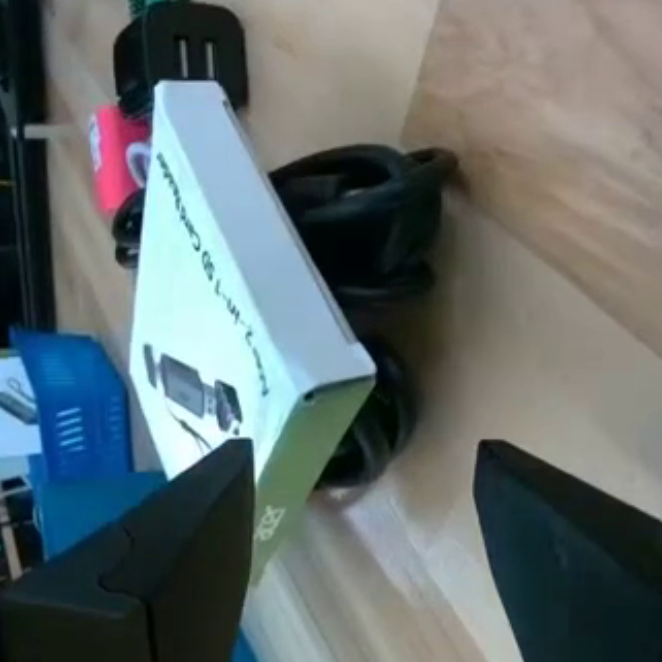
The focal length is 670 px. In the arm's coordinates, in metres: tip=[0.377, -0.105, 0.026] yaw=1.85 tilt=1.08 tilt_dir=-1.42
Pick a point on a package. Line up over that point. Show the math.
Package: at (252, 368)
Spot straight below the gripper: (541, 432)
Gap right in the image ~ -0.025 m
Gap up in the image ~ 0.012 m
Image right, in the arm's axes = (cos(yaw), sin(yaw)) = (cos(1.85), sin(1.85)) = (-0.276, 0.961)
Image up, in the arm's axes = (-sin(yaw), cos(yaw)) = (-0.961, -0.276)
Move = gap right * image right + gap up * image up = -0.025 * (-0.276, 0.961) + 0.012 * (-0.961, -0.276) = (-0.005, -0.027) m
New position = tip + move = (0.377, -0.105) + (-0.005, -0.027) = (0.372, -0.132) m
Distance to move = sqrt((-0.005)**2 + (-0.027)**2) = 0.027 m
Lined up to begin with (within 0.02 m)? 0.027 >= 0.02, so no
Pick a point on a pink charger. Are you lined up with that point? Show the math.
Pink charger: at (120, 135)
Spot straight below the gripper: (541, 432)
Gap right in the image ~ -0.174 m
Gap up in the image ~ 0.065 m
Image right, in the arm's axes = (cos(yaw), sin(yaw)) = (cos(1.85), sin(1.85)) = (-0.276, 0.961)
Image up, in the arm's axes = (-sin(yaw), cos(yaw)) = (-0.961, -0.276)
Move = gap right * image right + gap up * image up = -0.174 * (-0.276, 0.961) + 0.065 * (-0.961, -0.276) = (-0.014, -0.185) m
New position = tip + move = (0.377, -0.105) + (-0.014, -0.185) = (0.363, -0.290) m
Distance to move = sqrt((-0.014)**2 + (-0.185)**2) = 0.186 m
Lined up (within 0.02 m)? 0.186 >= 0.02, so no
